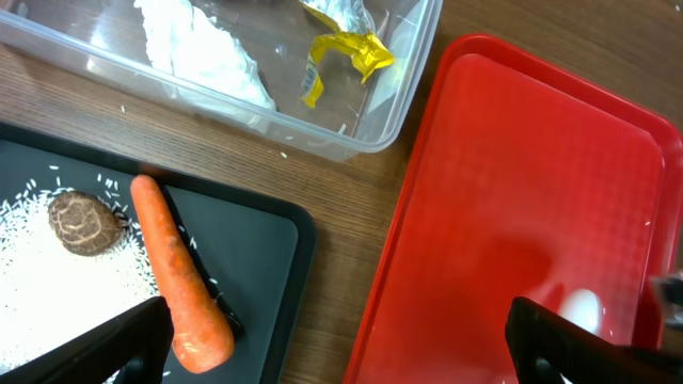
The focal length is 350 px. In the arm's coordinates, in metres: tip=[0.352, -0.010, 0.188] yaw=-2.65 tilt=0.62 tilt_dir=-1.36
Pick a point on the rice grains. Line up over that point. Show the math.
Rice grains: pixel (43, 251)
Spot straight below the gripper: (293, 264)
Gap right in the picture ~ -0.181 m
Gap up in the picture ~ 0.010 m
Picture right, in the arm's axes = (cos(yaw), sin(yaw)) = (cos(-2.65), sin(-2.65)) = (-0.882, -0.472)
Picture up, in the arm's axes = (-sin(yaw), cos(yaw)) = (0.472, -0.882)
Move = gap right * picture right + gap up * picture up = -0.181 * (-0.882, -0.472) + 0.010 * (0.472, -0.882) = (0.164, 0.077) m
Target = tip + move = (0.352, -0.010) + (0.164, 0.077) = (0.516, 0.067) m
Distance to move = sqrt(0.164**2 + 0.077**2) = 0.181 m
Lined up to begin with (within 0.02 m)? 0.181 >= 0.02, so no
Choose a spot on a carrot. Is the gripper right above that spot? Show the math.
Carrot: pixel (183, 288)
Spot straight below the gripper: (293, 264)
Gap right in the picture ~ -0.078 m
Gap up in the picture ~ -0.015 m
Picture right, in the arm's axes = (cos(yaw), sin(yaw)) = (cos(-2.65), sin(-2.65)) = (-0.882, -0.472)
Picture up, in the arm's axes = (-sin(yaw), cos(yaw)) = (0.472, -0.882)
Move = gap right * picture right + gap up * picture up = -0.078 * (-0.882, -0.472) + (-0.015) * (0.472, -0.882) = (0.062, 0.050) m
Target = tip + move = (0.352, -0.010) + (0.062, 0.050) = (0.414, 0.040) m
Distance to move = sqrt(0.062**2 + 0.050**2) = 0.080 m
Lined up (within 0.02 m)? 0.080 >= 0.02, so no
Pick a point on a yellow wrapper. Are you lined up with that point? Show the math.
Yellow wrapper: pixel (364, 51)
Spot straight below the gripper: (293, 264)
Gap right in the picture ~ 0.050 m
Gap up in the picture ~ 0.173 m
Picture right, in the arm's axes = (cos(yaw), sin(yaw)) = (cos(-2.65), sin(-2.65)) = (-0.882, -0.472)
Picture up, in the arm's axes = (-sin(yaw), cos(yaw)) = (0.472, -0.882)
Move = gap right * picture right + gap up * picture up = 0.050 * (-0.882, -0.472) + 0.173 * (0.472, -0.882) = (0.038, -0.176) m
Target = tip + move = (0.352, -0.010) + (0.038, -0.176) = (0.390, -0.186) m
Distance to move = sqrt(0.038**2 + (-0.176)**2) = 0.180 m
Lined up (within 0.02 m)? 0.180 >= 0.02, so no
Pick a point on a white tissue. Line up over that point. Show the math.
White tissue: pixel (204, 48)
Spot straight below the gripper: (293, 264)
Gap right in the picture ~ -0.070 m
Gap up in the picture ~ 0.152 m
Picture right, in the arm's axes = (cos(yaw), sin(yaw)) = (cos(-2.65), sin(-2.65)) = (-0.882, -0.472)
Picture up, in the arm's axes = (-sin(yaw), cos(yaw)) = (0.472, -0.882)
Move = gap right * picture right + gap up * picture up = -0.070 * (-0.882, -0.472) + 0.152 * (0.472, -0.882) = (0.133, -0.101) m
Target = tip + move = (0.352, -0.010) + (0.133, -0.101) = (0.485, -0.111) m
Distance to move = sqrt(0.133**2 + (-0.101)**2) = 0.167 m
Lined up to begin with (within 0.02 m)? 0.167 >= 0.02, so no
